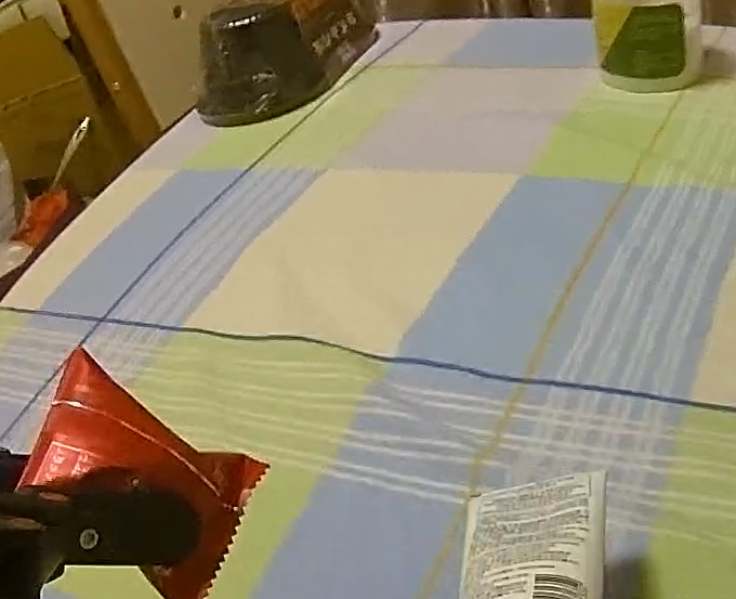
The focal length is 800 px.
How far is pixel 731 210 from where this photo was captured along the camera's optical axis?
0.422 m

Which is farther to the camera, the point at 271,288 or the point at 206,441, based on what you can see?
the point at 271,288

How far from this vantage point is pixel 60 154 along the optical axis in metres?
1.317

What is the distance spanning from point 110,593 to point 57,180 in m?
1.080

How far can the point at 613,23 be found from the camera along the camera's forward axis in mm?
542

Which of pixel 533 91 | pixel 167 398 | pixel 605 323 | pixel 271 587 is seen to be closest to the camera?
pixel 271 587

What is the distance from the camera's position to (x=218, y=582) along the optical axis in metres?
0.313

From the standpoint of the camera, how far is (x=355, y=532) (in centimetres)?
31.5

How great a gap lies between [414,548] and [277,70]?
1.542ft

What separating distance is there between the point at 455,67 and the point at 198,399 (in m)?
0.384

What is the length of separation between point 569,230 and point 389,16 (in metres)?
1.419

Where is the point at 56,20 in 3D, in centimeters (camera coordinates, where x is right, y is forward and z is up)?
(-50.4, 117.7, 46.0)

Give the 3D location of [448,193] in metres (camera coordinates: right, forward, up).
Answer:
(0.049, 0.505, 0.067)

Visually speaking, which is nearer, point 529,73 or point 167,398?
point 167,398

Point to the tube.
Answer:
[529,594]

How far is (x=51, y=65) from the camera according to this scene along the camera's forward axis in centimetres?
121.2

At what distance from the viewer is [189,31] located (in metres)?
1.329

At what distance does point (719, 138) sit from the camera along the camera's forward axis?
485 mm
